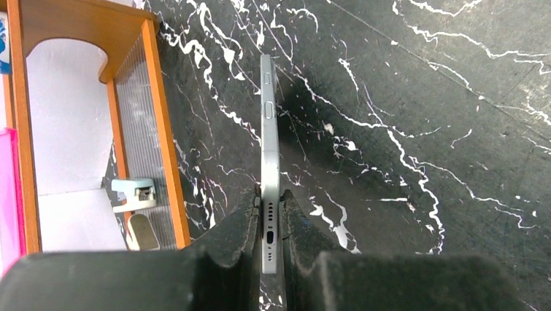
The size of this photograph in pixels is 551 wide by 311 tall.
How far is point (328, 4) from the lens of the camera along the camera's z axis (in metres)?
0.221

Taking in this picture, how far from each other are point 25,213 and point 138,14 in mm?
263

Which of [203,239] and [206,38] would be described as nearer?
[203,239]

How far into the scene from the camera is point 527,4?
140 mm

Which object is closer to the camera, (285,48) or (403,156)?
(403,156)

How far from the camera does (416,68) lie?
17.8 cm

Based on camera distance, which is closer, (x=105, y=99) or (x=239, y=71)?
(x=239, y=71)

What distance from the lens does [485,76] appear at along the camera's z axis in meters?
0.153

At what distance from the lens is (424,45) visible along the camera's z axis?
17.4 cm

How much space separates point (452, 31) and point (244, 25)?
0.607ft

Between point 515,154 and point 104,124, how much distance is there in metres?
0.621

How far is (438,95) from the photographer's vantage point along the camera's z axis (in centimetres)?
16.9

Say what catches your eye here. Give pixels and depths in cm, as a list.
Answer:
- phone [268,138]: 13.7 cm

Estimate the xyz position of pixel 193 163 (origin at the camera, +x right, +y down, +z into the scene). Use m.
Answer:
(-0.097, 0.010, 0.371)

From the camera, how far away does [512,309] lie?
0.030 meters

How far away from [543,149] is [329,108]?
12.1cm

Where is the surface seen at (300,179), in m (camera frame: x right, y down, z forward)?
(0.019, 0.019, 0.246)

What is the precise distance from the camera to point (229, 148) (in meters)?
0.315
